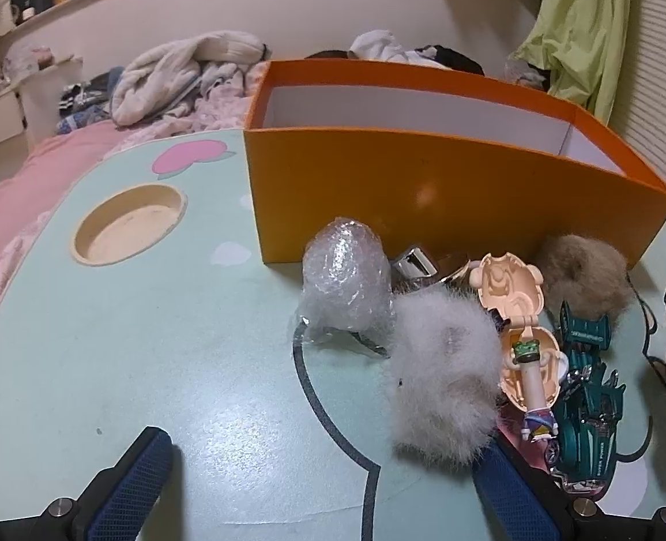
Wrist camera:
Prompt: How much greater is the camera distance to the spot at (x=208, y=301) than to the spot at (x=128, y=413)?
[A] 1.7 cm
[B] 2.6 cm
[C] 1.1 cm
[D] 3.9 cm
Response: [D] 3.9 cm

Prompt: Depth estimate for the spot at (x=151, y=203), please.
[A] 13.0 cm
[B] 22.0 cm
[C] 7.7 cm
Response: [B] 22.0 cm

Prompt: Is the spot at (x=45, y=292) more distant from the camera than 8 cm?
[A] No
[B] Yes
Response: [B] Yes

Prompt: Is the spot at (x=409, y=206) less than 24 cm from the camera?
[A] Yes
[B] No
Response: [A] Yes

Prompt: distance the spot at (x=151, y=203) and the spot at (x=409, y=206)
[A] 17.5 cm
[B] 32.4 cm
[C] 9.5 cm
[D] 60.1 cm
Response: [A] 17.5 cm

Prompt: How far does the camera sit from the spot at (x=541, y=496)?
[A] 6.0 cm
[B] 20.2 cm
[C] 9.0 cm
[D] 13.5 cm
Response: [A] 6.0 cm

